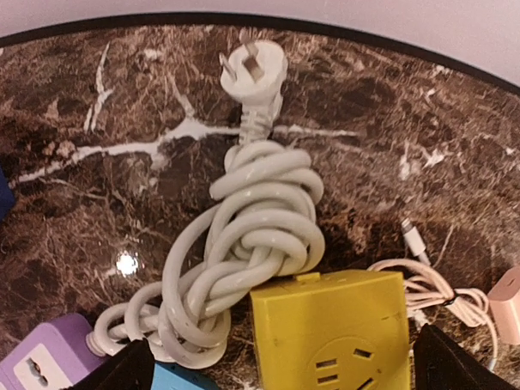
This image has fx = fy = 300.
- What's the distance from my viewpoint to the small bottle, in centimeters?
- I don't see the small bottle anywhere in the frame.
- Point to the yellow socket cube.
- (330,338)
